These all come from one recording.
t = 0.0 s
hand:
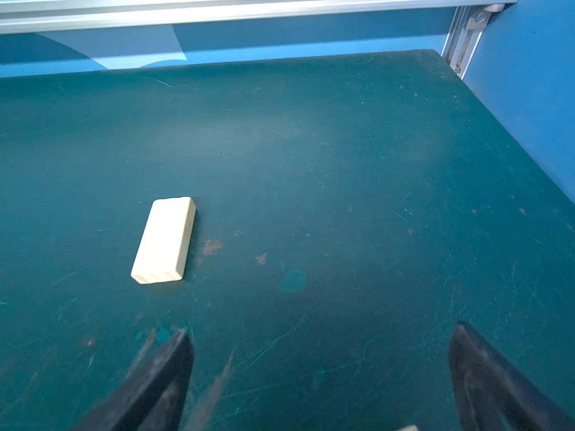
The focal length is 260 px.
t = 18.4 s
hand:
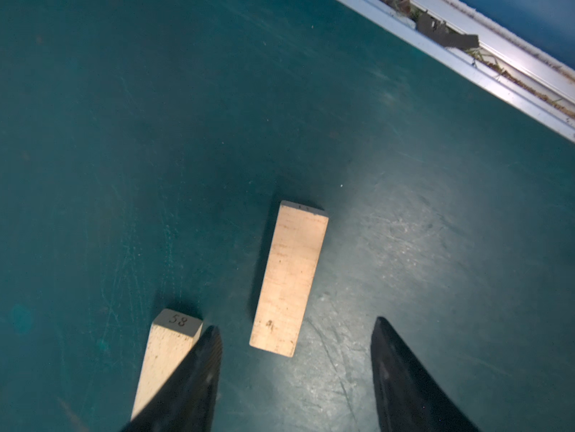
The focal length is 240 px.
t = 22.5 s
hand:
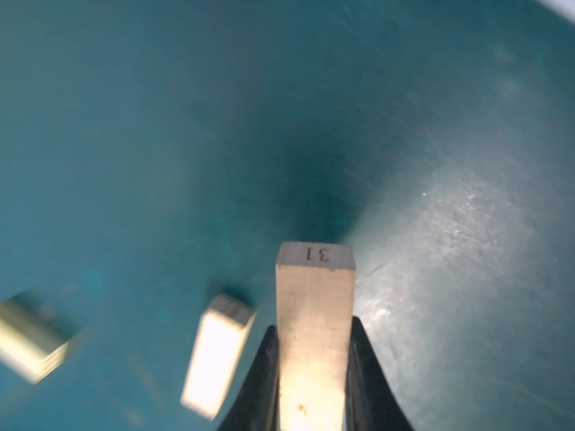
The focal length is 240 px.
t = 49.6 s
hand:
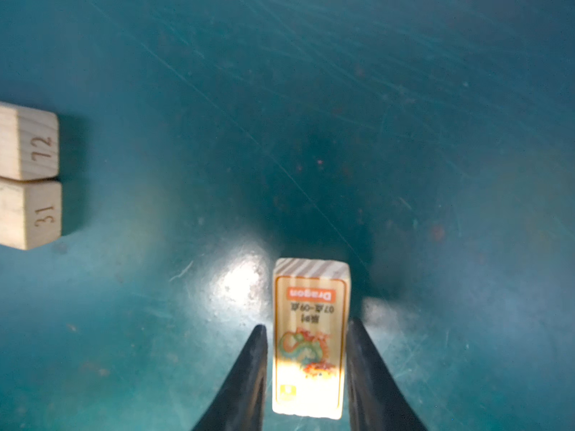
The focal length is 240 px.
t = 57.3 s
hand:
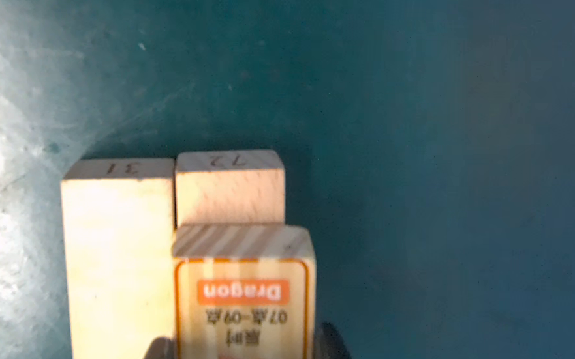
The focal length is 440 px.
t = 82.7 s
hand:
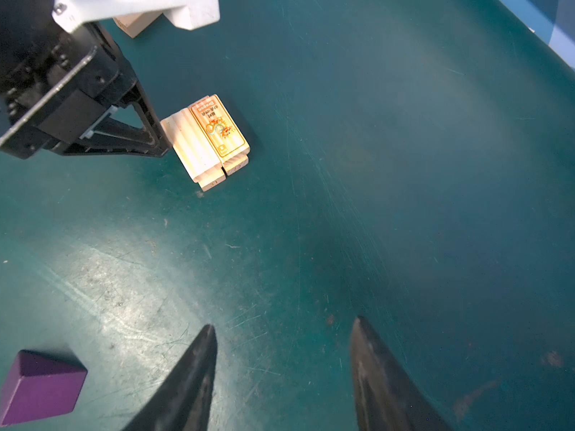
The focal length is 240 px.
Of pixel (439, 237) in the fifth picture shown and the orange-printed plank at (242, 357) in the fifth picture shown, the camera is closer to the orange-printed plank at (242, 357) in the fifth picture shown.
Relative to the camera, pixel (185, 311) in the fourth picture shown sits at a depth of 12 cm.
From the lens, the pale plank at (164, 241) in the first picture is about 19 cm away.
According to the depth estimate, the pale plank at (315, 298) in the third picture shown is 8 cm from the camera.
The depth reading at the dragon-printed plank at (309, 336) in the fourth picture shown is 9 cm.
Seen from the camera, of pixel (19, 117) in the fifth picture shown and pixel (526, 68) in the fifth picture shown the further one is pixel (526, 68) in the fifth picture shown.
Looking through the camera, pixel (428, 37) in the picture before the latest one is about 11 cm away.
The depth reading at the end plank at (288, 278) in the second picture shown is 13 cm.
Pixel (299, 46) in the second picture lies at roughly 12 cm from the camera.
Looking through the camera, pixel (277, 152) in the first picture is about 26 cm away.
